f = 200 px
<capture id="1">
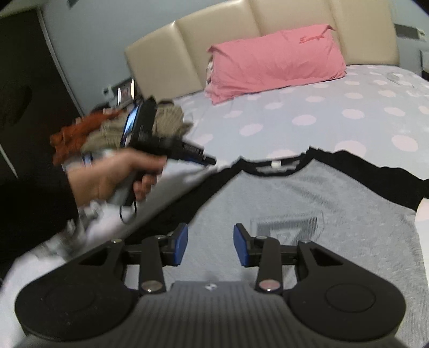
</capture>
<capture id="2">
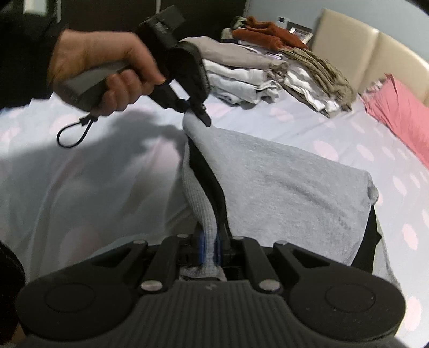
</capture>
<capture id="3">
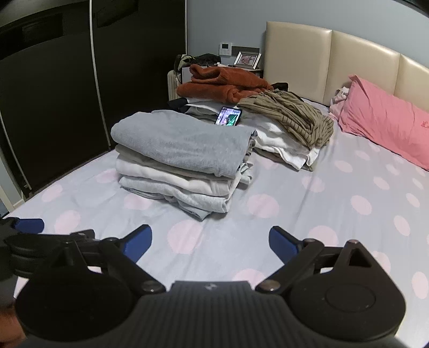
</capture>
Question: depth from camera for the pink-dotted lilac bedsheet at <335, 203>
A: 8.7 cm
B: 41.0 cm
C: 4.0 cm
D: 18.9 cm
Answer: B

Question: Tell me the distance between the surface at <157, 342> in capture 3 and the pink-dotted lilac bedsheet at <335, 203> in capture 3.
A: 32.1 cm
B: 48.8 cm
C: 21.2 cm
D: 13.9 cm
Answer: B

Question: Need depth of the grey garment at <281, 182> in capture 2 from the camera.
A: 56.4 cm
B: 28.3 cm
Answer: B

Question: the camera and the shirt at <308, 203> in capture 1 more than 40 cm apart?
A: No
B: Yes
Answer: A

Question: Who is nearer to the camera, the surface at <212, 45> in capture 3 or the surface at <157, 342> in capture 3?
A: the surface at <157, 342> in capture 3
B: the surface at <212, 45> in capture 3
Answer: A

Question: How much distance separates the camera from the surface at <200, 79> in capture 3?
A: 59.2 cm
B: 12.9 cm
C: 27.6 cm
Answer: A

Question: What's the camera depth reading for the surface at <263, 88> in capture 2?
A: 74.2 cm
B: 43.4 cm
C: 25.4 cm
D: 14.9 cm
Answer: B

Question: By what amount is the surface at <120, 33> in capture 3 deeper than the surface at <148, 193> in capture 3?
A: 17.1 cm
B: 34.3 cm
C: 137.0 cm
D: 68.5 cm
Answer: D

